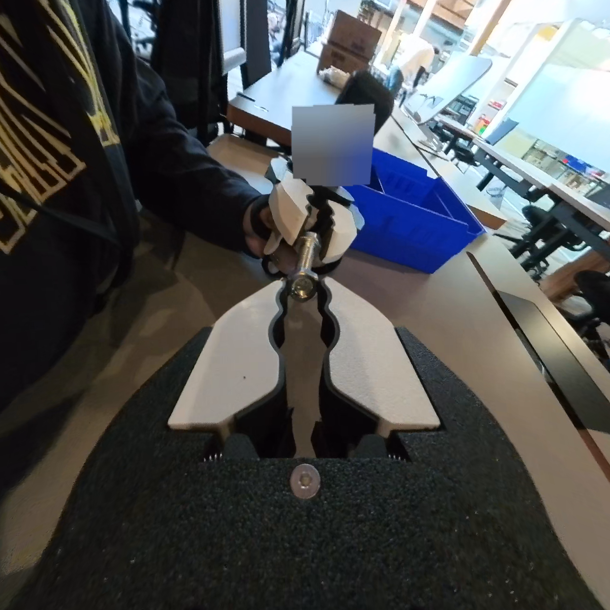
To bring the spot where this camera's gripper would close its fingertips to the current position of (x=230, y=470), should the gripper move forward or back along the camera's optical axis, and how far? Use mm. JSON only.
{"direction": "back", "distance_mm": 93}

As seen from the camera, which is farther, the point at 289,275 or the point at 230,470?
the point at 289,275

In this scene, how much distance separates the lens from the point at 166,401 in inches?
2.65

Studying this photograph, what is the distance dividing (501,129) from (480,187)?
185.5 cm

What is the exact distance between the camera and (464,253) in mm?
562

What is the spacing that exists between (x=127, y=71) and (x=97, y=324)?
262 mm

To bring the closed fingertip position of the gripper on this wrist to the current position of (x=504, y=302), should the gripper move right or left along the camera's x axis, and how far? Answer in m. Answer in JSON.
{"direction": "right", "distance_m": 0.369}

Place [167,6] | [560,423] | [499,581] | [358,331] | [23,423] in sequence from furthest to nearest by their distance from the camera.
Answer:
1. [167,6]
2. [560,423]
3. [23,423]
4. [358,331]
5. [499,581]

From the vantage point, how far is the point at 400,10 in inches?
175.70

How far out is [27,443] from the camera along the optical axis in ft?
0.507

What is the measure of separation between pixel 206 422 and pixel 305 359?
0.197 metres

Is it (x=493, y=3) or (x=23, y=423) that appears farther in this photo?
(x=493, y=3)

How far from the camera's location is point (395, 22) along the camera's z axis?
4.530 metres

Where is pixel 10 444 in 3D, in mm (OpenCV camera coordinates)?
(-175, 83, 152)

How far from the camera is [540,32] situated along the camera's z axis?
4.298 m

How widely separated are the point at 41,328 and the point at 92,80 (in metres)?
0.161

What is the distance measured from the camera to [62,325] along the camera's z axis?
0.529 ft

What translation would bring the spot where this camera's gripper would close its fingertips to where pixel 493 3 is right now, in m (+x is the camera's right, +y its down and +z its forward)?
(3.107, -4.951, 4.066)

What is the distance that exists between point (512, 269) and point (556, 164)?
5.185 metres

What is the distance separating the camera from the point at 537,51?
4329mm

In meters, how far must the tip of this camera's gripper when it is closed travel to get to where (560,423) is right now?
0.391

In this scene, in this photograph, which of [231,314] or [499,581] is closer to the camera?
[499,581]

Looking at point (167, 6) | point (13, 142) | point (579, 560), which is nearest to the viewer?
point (13, 142)

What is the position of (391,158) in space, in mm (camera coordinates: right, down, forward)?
(166, -281, 491)

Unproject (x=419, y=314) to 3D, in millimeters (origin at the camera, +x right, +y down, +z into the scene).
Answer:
(164, 13, 366)

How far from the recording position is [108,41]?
23.1 centimetres

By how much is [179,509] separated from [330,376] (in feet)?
0.145
